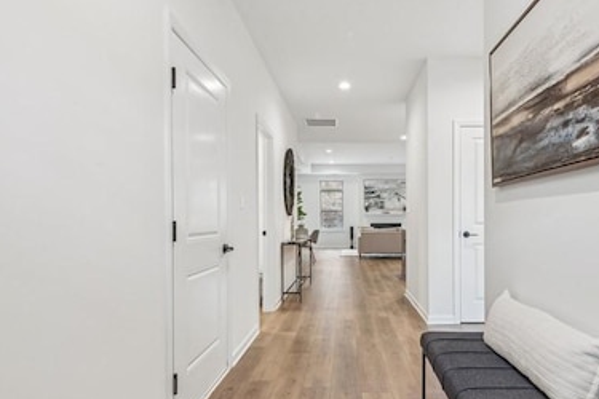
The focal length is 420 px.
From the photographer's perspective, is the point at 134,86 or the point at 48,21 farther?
the point at 134,86

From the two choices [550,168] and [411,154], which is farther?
[411,154]

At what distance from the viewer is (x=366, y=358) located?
317cm

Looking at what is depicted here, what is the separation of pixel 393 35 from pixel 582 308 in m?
3.01

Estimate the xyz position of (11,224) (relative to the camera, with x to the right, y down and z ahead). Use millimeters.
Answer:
(-731, 69, 1174)

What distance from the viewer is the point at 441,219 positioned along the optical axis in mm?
4099

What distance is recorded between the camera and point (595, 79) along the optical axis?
4.34 ft

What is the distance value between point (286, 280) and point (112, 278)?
4.49 m

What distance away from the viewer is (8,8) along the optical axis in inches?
47.3

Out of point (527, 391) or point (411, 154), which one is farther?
point (411, 154)

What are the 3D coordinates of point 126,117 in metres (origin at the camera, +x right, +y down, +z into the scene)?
(-0.67, -0.32, 1.78)

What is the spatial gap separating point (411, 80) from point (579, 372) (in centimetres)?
424

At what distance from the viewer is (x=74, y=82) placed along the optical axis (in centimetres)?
145

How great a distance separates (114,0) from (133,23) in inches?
5.4

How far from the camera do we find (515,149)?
194cm

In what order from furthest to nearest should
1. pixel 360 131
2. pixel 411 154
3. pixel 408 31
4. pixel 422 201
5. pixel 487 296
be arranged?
pixel 360 131
pixel 411 154
pixel 422 201
pixel 408 31
pixel 487 296

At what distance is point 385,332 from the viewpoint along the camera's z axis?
386 cm

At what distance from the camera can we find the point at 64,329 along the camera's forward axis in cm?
136

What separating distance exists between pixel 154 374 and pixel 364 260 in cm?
873

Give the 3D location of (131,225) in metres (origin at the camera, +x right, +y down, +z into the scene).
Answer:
(-0.66, 0.11, 1.78)

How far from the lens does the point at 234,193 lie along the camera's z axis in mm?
3281

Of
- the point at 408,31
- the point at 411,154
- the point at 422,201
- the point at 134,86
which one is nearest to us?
the point at 134,86

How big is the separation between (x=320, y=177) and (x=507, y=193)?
11877 mm
